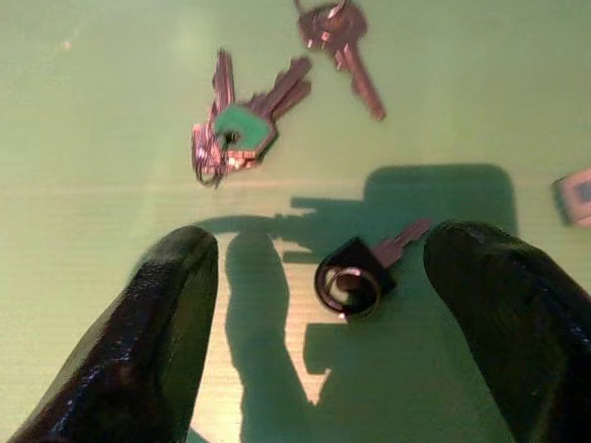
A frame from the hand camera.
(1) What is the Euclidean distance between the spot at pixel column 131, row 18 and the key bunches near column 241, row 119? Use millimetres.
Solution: 68
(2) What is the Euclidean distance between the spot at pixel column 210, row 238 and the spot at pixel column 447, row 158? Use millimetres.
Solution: 83
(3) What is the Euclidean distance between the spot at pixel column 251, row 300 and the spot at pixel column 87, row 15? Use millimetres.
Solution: 133
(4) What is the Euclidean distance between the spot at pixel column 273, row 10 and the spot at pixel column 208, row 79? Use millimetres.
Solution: 37
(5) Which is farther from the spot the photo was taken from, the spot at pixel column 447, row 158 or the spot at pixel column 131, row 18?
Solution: spot at pixel column 131, row 18
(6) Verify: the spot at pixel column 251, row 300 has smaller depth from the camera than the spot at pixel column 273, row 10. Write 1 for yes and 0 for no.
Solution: 1
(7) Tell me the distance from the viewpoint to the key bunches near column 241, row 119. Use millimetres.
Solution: 141
